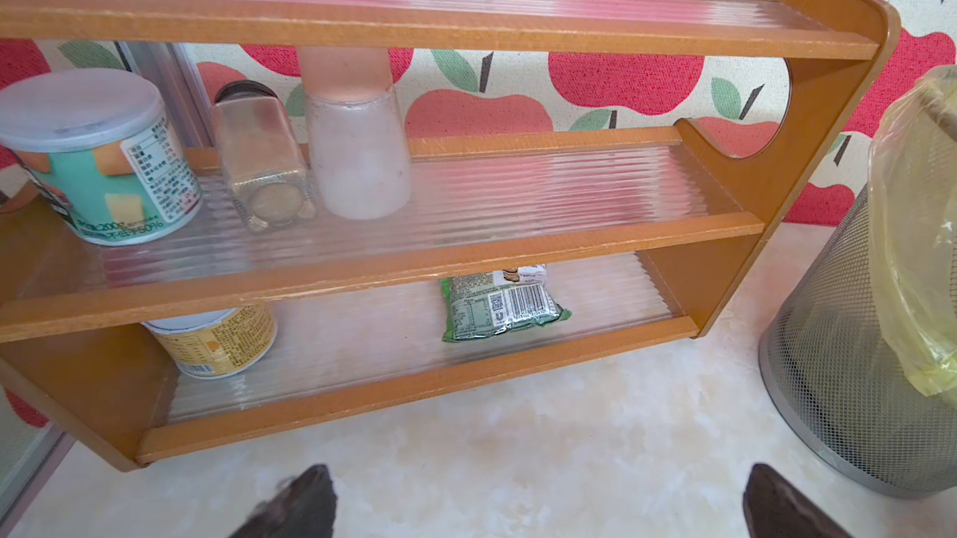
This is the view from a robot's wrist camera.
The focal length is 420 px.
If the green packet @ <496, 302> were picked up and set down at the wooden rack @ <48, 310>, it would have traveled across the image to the left.
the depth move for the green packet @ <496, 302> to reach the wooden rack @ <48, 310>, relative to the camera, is closer
